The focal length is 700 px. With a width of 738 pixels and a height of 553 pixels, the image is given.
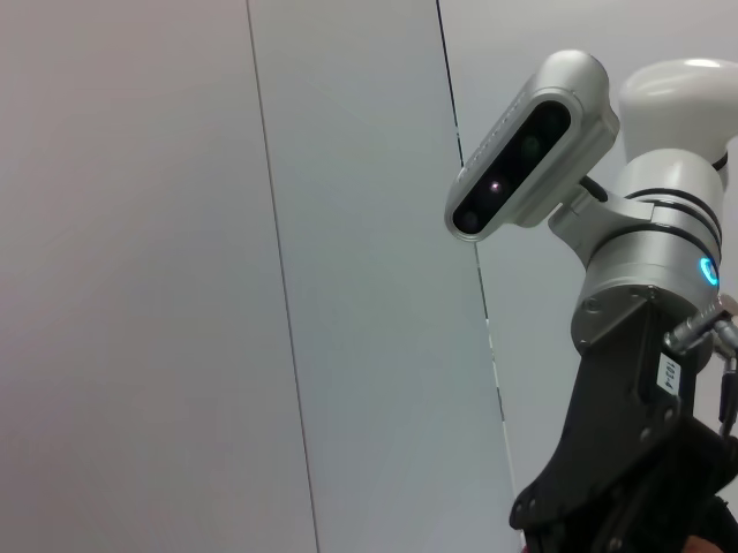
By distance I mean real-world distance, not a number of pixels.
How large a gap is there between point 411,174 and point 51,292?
47.4 cm

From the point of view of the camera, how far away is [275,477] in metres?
0.57

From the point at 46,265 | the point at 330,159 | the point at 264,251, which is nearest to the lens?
the point at 46,265

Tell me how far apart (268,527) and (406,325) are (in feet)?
0.92

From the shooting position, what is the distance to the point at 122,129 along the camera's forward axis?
50.5 centimetres

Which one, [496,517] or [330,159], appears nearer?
[330,159]

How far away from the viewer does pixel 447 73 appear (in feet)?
3.07

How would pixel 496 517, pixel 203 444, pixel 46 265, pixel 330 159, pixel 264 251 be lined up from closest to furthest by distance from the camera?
pixel 46 265 → pixel 203 444 → pixel 264 251 → pixel 330 159 → pixel 496 517

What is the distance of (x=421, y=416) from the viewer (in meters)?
0.76

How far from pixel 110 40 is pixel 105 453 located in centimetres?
29.0

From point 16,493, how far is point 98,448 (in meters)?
0.06

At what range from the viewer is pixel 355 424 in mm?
662

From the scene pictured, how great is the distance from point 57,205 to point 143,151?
0.09 m

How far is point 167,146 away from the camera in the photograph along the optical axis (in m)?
0.53

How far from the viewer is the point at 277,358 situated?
1.938 feet

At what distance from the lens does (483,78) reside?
0.91 meters

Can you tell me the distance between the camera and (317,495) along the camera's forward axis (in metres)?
0.60

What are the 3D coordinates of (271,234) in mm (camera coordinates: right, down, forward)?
(-78, -39, 611)

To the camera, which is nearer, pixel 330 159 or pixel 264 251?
pixel 264 251

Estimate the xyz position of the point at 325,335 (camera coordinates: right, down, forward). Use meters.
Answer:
(-0.033, 0.052, 0.647)

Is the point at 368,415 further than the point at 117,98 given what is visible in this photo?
Yes

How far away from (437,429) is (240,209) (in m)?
0.35

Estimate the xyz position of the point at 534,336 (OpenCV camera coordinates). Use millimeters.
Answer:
(218, 72, 887)
